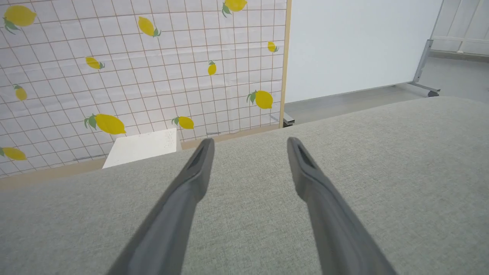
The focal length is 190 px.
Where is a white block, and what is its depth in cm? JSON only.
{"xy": [141, 146], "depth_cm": 64.7}
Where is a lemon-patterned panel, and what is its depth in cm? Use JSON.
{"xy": [133, 68], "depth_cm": 59.8}
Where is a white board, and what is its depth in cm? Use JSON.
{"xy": [359, 42], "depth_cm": 101.4}
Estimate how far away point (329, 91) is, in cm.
111.8
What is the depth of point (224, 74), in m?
0.700
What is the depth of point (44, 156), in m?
0.642
